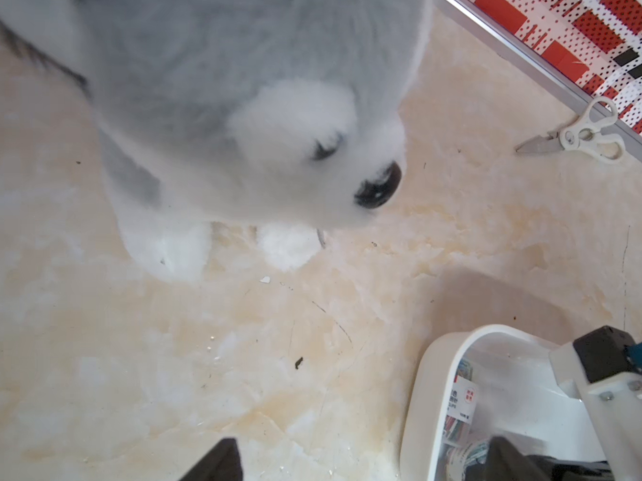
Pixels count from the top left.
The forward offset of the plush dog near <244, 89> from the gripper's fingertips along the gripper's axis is 15 mm.
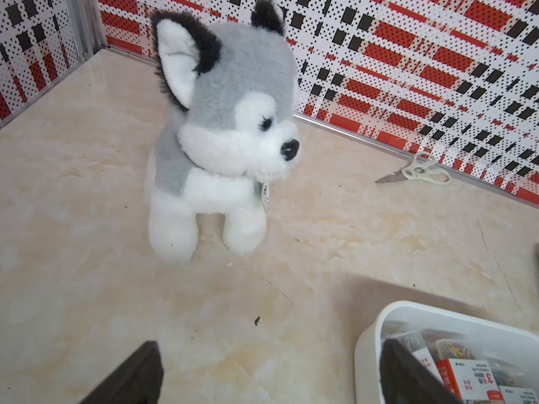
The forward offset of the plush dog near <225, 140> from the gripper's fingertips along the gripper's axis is 133 mm.
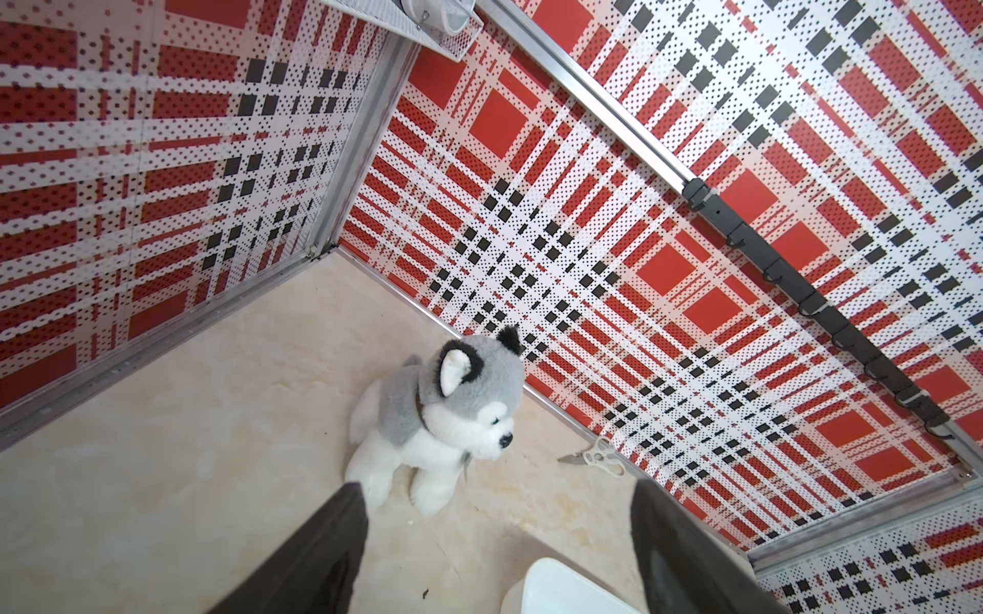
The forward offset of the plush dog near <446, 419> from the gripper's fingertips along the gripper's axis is 185 mm.
